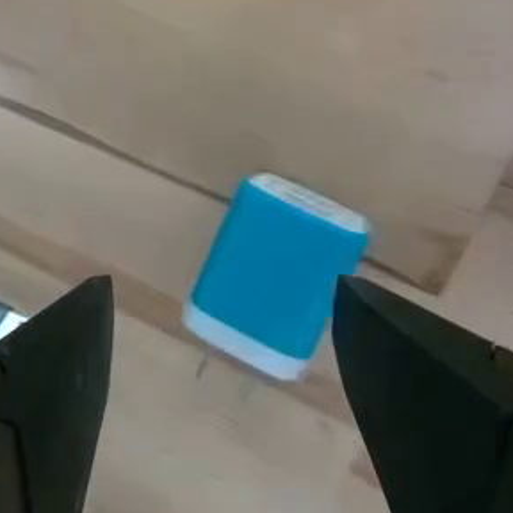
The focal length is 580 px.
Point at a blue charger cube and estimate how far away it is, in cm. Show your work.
Pixel: (291, 243)
Opposite edges: (233, 355), (315, 192)
Size in pixels = sqrt((315 - 233)**2 + (355 - 192)**2) = 182 px
Actual size ~ 4.8 cm
Distance = focal length * actual size / size in pixels = 580 * 4.8 / 182 = 15.3 cm
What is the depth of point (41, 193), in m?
0.182
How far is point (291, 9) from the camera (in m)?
0.152
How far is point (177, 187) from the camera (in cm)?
16.8
